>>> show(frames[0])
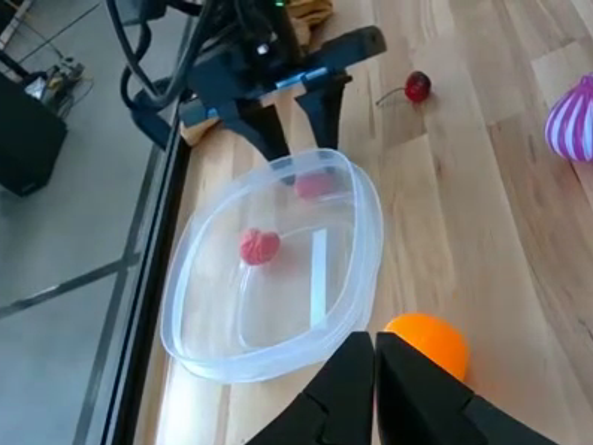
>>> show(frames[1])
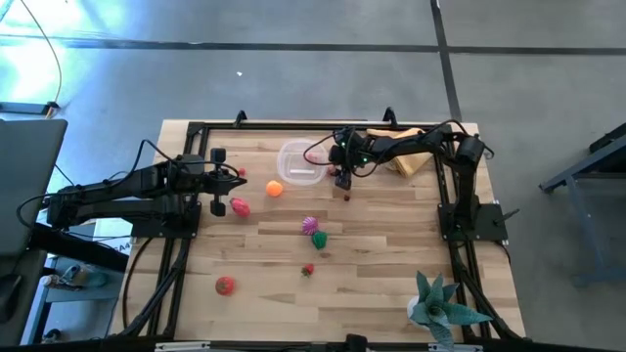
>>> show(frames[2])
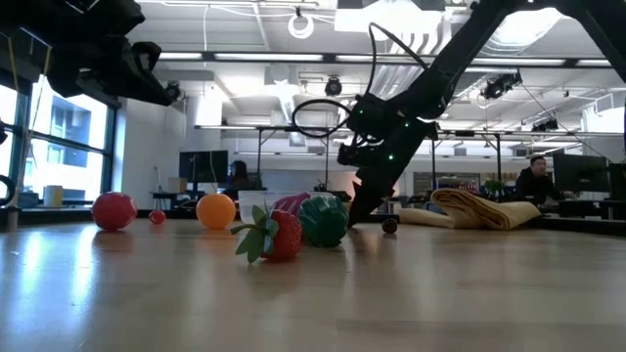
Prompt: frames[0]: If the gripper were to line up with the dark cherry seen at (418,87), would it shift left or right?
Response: right

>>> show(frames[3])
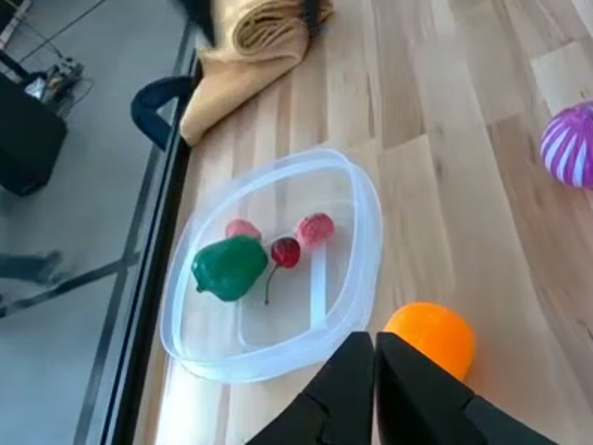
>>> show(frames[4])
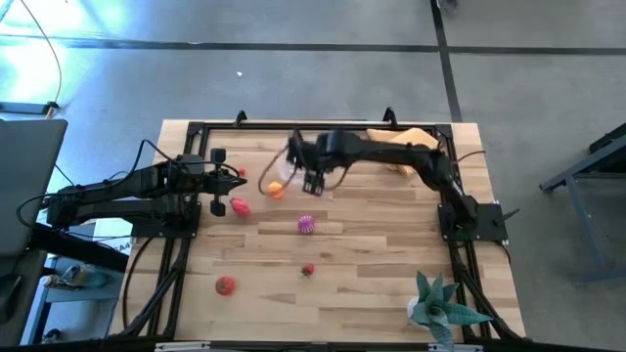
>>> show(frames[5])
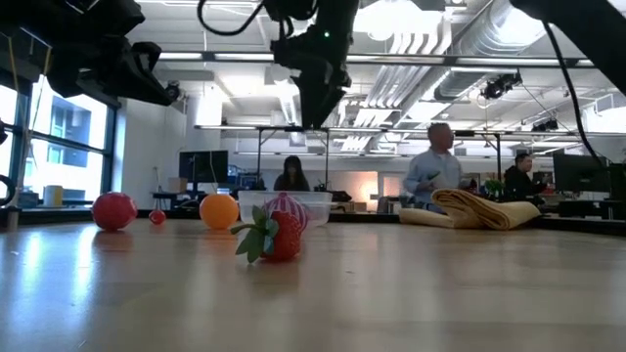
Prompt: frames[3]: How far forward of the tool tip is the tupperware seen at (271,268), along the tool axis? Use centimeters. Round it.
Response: 27 centimetres

